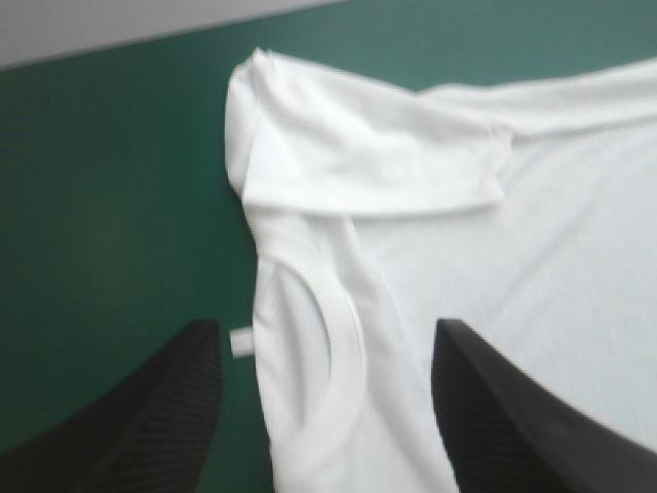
depth check: the folded sleeve seen at (359, 144) vs the collar seen at (334, 381), which is farther
Answer in a sentence. Between the folded sleeve seen at (359, 144) and the collar seen at (334, 381), the one lying at greater depth is the folded sleeve.
Identify whichever of the small white tag seen at (241, 342) and the spot at pixel (481, 424) lies farther from the camera. Answer in a sentence. From the camera's viewpoint, the farther of the small white tag seen at (241, 342) and the spot at pixel (481, 424) is the small white tag seen at (241, 342).
distance from the folded sleeve seen at (359, 144) to the small white tag seen at (241, 342)? Answer in a sentence. Taking depth into account, the folded sleeve seen at (359, 144) and the small white tag seen at (241, 342) are 16.4 cm apart.
i need the depth for the spot at pixel (644, 382)
Answer in a sentence. Judging by eye, the spot at pixel (644, 382) is 31.4 cm from the camera.
What's the z-distance of the spot at pixel (247, 463) from the camera? Answer in a sentence. The camera is separated from the spot at pixel (247, 463) by 31.2 cm.
please estimate depth for the spot at pixel (246, 351)
Answer in a sentence. The z-distance from the camera to the spot at pixel (246, 351) is 33.8 cm.
Which one is deeper in the image, the spot at pixel (110, 245) or the spot at pixel (46, 65)? Answer in a sentence. For the spot at pixel (46, 65) versus the spot at pixel (110, 245), the deeper object is the spot at pixel (46, 65).
From where this photo was taken, how far away is the spot at pixel (472, 152)? Tell me briefly. The depth of the spot at pixel (472, 152) is 37.1 cm.
